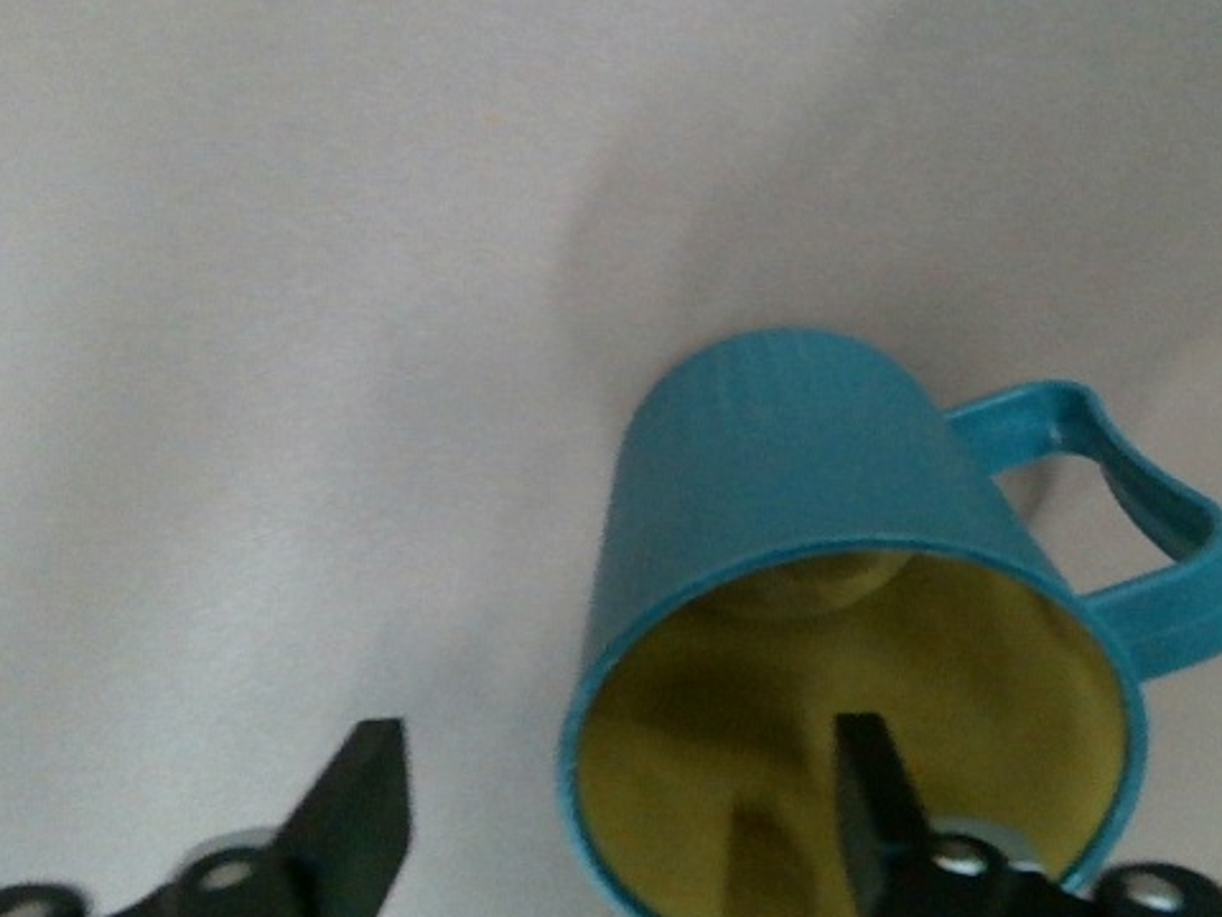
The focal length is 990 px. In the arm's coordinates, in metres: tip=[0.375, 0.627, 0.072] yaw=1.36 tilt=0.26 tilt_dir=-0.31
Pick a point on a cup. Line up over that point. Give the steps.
Cup: at (810, 513)
Going straight down, the gripper lands at: (623, 747)
Error right in the image ≈ 0.027 m
Error up in the image ≈ 0.056 m
Image right, in the arm's axes = (cos(yaw), sin(yaw)) = (cos(1.36), sin(1.36)) = (0.209, 0.978)
Image up, in the arm's axes = (-sin(yaw), cos(yaw)) = (-0.978, 0.209)
Move = error right × image right + error up × image up = 0.027 × (0.209, 0.978) + 0.056 × (-0.978, 0.209) = (-0.049, 0.038) m
Goal = tip + move = (0.375, 0.627) + (-0.049, 0.038) = (0.326, 0.665) m
Distance to move = √((-0.049)² + 0.038²) = 0.062 m
Already lined up (within 0.02 m)? 0.062 ≥ 0.02, so no
